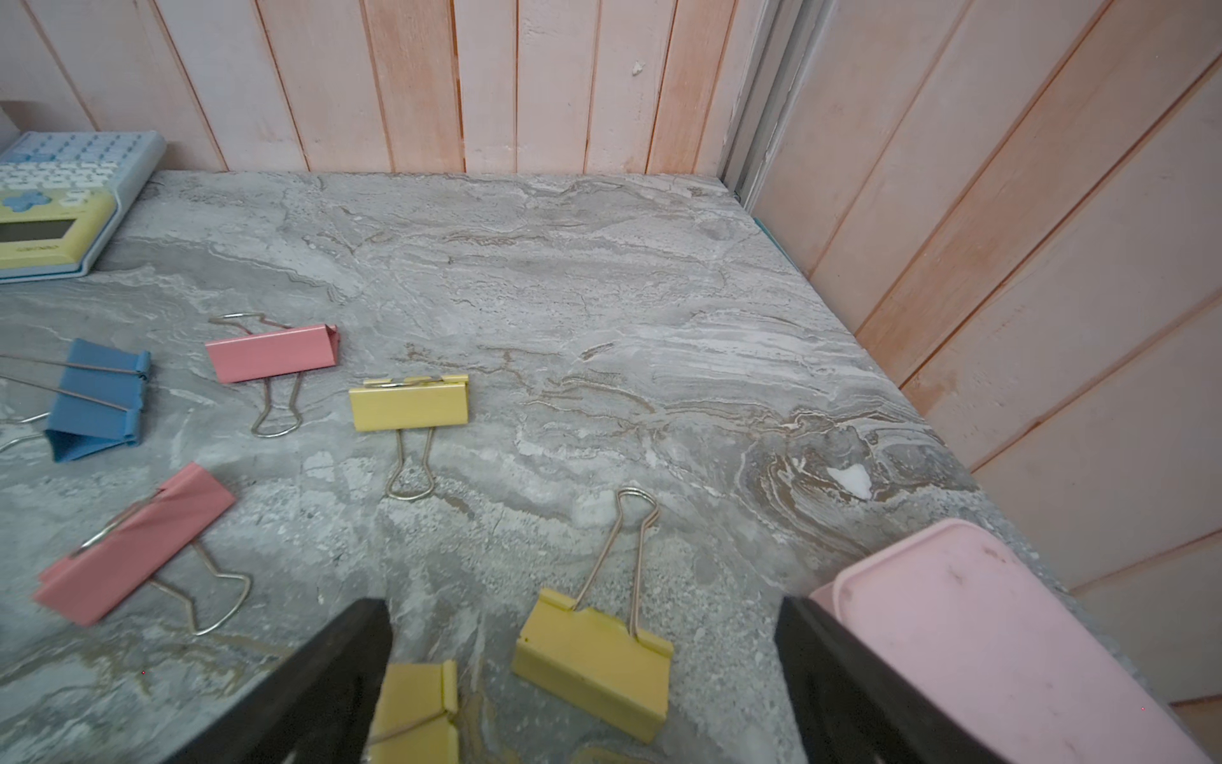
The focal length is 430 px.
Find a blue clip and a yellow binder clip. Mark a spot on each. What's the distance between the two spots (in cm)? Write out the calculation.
Blue clip: at (86, 425), depth ≈ 17.6 cm
Yellow binder clip: at (596, 661), depth ≈ 14.3 cm
Offset in the image plane ≈ 22.1 cm
Depth offset = 17.6 - 14.3 = 3.3 cm
Straight-line distance = √(offset in the image plane² + depth offset²) = √(22.1² + 3.3²) = 22.3 cm
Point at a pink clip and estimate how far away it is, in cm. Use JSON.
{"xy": [116, 561], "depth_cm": 14.5}
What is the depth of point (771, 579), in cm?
18.1
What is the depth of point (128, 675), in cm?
13.7
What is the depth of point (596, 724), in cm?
14.4
